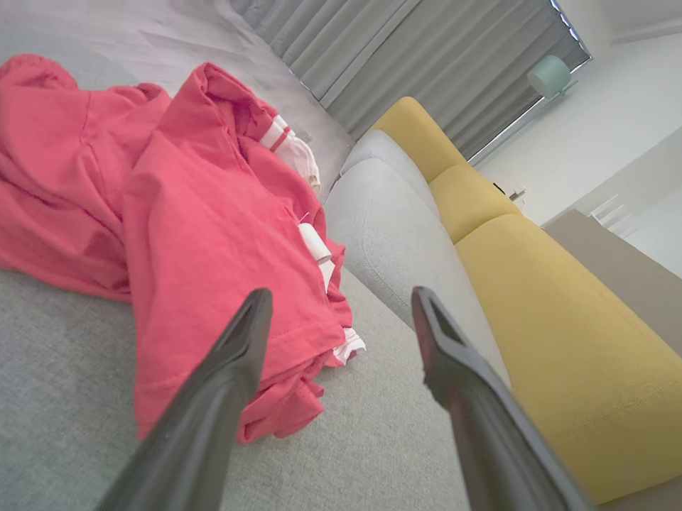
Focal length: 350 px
what depth is the garment located at <169, 213> at
A) 0.095 meters
B) 0.155 meters
C) 0.413 meters
D) 0.253 meters
-> B)
how much deeper in the frame is the point at <229, 182> than the point at <305, 357>
A) 0.005 meters
B) 0.030 meters
C) 0.009 meters
D) 0.016 meters
-> B)
Could you figure out which of the point at <434, 436> and the point at <542, 218> is farther away?
A) the point at <434, 436>
B) the point at <542, 218>
-> B)
I'm wondering how far the point at <528, 270> is from the garment located at <169, 213>.
A) 1.258 meters
B) 0.749 meters
-> A)
Could you work out the distance between the point at <229, 182> and the point at <353, 138>?
A) 1.642 meters
B) 3.553 meters
-> B)
Give the depth of the point at <454, 83> relative to the camera.
A) 7.671 meters
B) 5.028 meters
C) 3.296 meters
-> C)
I need to know which of the point at <528, 270> and the point at <353, 138> is farther from the camera.
A) the point at <528, 270>
B) the point at <353, 138>
-> B)
I want to know how far the point at <305, 357> is from the point at <542, 218>.
A) 2.055 meters
B) 1.297 meters
-> A)
